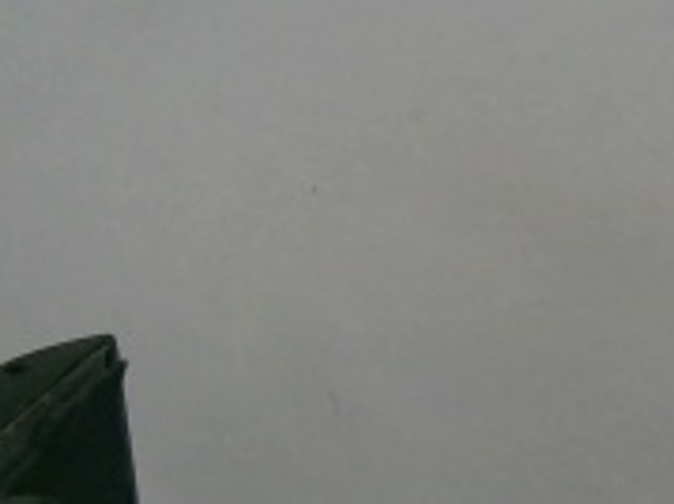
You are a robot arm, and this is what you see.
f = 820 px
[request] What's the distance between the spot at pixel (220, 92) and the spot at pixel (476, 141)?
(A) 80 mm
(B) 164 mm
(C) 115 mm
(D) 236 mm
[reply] (A) 80 mm
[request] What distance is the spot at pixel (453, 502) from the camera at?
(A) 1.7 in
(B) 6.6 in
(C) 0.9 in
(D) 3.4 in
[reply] (B) 6.6 in
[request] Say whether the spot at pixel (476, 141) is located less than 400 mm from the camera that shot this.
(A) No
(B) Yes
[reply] (B) Yes
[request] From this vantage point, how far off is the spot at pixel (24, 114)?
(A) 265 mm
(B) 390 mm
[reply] (A) 265 mm
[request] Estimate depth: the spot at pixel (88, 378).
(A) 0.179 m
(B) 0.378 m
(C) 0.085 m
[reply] (C) 0.085 m
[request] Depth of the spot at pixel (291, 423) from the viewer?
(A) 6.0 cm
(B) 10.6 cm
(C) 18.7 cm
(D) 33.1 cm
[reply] (C) 18.7 cm
